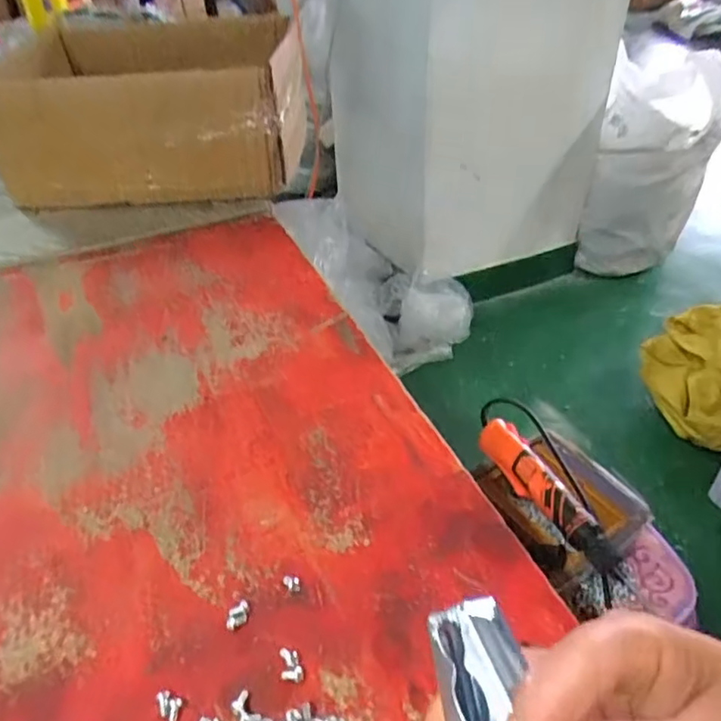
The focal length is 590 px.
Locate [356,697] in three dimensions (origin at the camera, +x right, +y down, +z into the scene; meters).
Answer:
(-0.002, 0.181, 0.317)

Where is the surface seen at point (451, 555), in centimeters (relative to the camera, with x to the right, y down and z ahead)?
(5.9, 12.6, 38.3)

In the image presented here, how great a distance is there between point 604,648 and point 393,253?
2.68 metres

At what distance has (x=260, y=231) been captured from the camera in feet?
2.54

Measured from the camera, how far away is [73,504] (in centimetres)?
42.4

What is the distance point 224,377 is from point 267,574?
209mm

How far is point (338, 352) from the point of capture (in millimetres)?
557

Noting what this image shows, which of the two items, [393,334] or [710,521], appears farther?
[393,334]

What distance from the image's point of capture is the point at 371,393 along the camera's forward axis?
50.7 centimetres

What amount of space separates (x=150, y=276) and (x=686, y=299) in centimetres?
210.1

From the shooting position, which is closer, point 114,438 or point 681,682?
point 681,682

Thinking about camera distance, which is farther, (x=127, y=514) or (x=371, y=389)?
(x=371, y=389)

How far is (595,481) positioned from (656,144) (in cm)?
138.1

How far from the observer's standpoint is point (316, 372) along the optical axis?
0.54 metres

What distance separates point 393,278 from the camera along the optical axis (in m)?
1.91

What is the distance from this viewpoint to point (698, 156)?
1.80 m

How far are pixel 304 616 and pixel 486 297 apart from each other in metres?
1.75

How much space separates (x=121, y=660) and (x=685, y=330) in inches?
65.35

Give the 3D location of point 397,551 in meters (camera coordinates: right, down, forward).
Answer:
(0.024, 0.125, 0.388)

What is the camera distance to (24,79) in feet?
2.46

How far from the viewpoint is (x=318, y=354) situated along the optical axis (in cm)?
55.8

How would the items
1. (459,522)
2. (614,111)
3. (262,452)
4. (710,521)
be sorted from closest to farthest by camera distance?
(459,522) → (262,452) → (710,521) → (614,111)

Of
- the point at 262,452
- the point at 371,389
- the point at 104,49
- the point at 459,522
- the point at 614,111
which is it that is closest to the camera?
the point at 459,522
